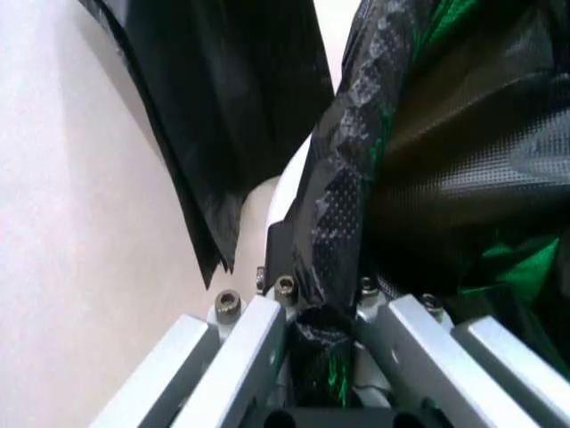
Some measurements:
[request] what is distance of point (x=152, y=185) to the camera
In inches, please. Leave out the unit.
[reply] 15.2
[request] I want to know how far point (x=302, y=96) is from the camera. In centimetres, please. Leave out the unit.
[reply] 39.2
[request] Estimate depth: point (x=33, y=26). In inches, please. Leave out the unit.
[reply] 11.7
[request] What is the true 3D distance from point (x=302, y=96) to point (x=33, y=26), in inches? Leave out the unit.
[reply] 11.9
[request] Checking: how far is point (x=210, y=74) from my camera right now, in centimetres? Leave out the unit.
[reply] 33.6
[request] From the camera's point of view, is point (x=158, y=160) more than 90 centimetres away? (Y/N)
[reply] N
